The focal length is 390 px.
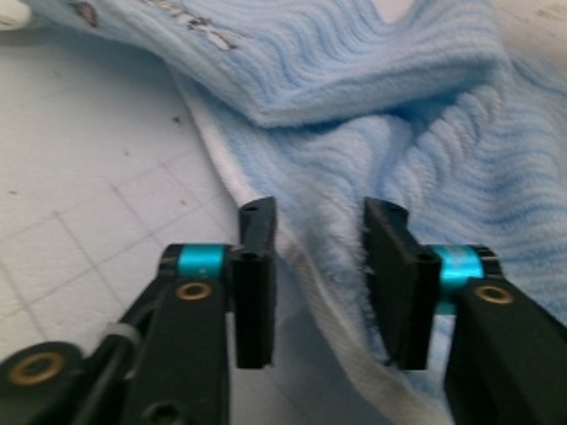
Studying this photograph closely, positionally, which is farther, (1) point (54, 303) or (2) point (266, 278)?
(1) point (54, 303)

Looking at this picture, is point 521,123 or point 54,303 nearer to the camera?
point 54,303

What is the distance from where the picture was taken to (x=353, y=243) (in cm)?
9.9

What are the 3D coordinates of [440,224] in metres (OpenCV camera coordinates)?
(0.057, 0.004, 0.140)

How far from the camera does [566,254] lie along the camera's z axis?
0.127m

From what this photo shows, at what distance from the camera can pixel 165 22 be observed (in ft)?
0.481

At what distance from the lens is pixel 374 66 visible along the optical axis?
160 millimetres

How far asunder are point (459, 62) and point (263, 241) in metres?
0.114

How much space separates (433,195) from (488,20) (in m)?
0.082

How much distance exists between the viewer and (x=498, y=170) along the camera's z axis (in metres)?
0.164

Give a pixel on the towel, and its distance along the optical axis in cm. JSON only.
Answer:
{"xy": [473, 151], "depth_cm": 16.3}

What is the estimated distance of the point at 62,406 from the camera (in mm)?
50

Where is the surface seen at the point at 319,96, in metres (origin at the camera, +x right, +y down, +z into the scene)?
(0.015, -0.048, 0.158)

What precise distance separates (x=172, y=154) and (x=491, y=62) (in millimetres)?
126

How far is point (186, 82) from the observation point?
17.0cm

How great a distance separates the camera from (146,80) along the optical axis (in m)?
0.174

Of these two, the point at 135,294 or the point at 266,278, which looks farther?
the point at 135,294

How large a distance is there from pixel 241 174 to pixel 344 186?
0.133 feet
